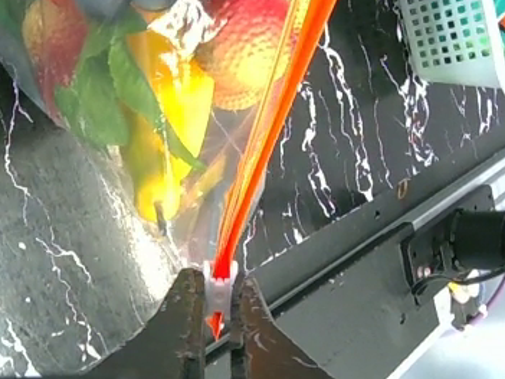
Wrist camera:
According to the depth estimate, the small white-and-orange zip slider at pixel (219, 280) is 13 centimeters from the camera.
